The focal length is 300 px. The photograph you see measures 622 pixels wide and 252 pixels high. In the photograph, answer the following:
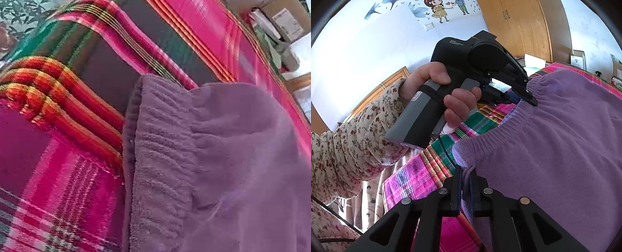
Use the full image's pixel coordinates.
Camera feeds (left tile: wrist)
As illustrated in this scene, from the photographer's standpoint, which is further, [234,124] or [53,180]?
[234,124]

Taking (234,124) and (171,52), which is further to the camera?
(171,52)

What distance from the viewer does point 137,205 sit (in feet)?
0.395

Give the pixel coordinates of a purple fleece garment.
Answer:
[241, 201]

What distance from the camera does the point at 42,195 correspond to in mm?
109

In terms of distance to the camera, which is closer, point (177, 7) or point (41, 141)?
point (41, 141)

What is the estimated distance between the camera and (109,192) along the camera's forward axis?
5.20 inches

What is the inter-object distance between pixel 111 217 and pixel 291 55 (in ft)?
3.810

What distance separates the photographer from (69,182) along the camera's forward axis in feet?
0.393

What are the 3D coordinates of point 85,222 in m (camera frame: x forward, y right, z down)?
(0.118, -0.029, 0.039)

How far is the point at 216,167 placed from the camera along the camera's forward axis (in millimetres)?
155

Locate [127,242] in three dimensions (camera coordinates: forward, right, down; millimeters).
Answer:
(113, -11, 46)

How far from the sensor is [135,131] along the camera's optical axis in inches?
5.75

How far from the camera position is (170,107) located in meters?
0.158

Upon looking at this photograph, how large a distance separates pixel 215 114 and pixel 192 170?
4.1 cm

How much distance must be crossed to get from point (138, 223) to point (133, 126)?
0.050 meters

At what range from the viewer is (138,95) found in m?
0.160

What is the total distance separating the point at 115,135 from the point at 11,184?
0.192ft
